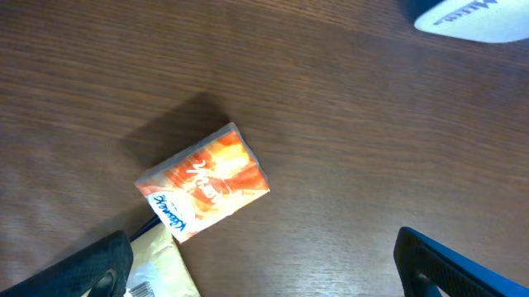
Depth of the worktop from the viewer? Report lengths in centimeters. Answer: 21.3
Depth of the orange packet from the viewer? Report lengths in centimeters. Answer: 17.3
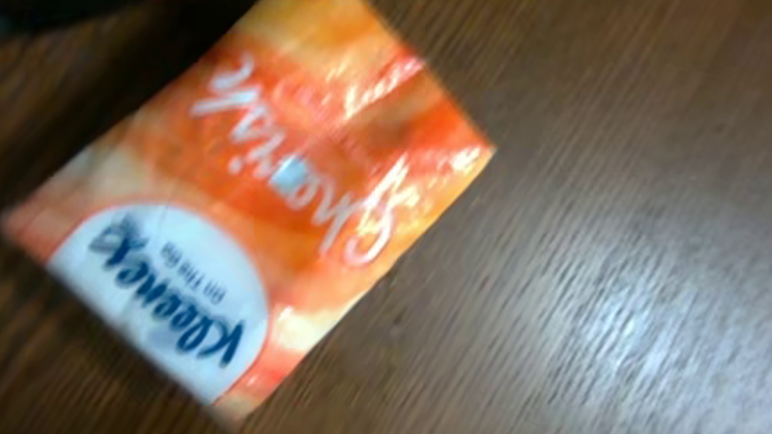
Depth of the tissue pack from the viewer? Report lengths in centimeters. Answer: 10.2
